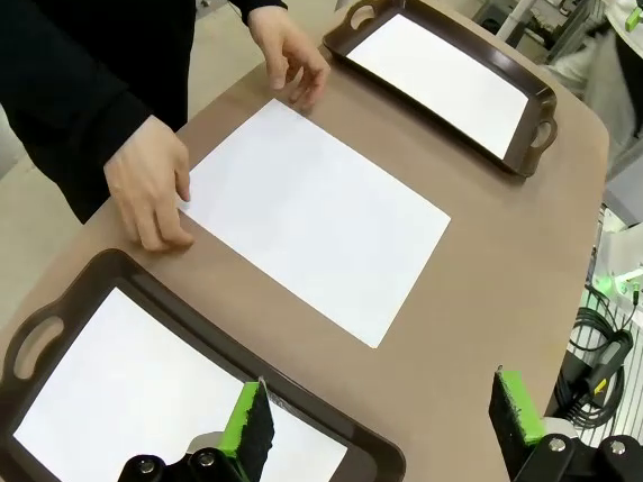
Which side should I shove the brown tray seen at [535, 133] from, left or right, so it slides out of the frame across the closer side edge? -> left
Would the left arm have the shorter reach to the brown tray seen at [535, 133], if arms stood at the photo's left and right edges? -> no
